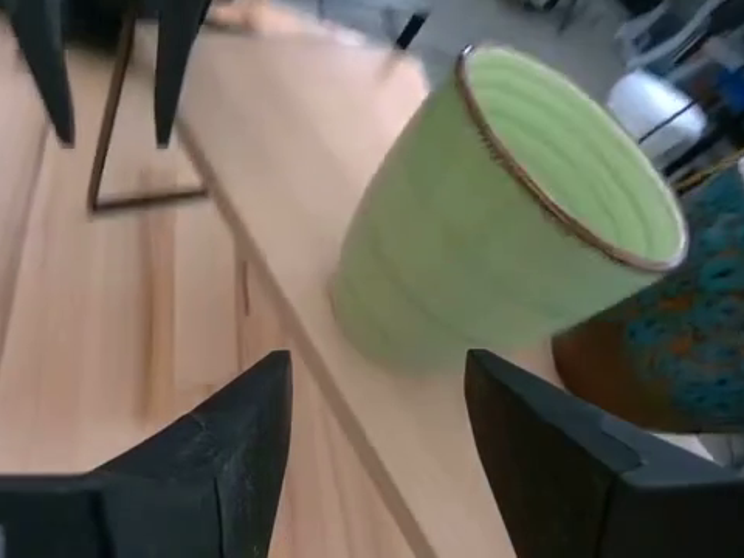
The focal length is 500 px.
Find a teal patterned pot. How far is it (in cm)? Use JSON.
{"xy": [704, 357], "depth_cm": 18.4}
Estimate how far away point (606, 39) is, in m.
4.156
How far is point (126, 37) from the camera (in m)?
0.250
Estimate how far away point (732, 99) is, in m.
2.325
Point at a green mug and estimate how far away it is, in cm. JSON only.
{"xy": [518, 225], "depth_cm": 13.1}
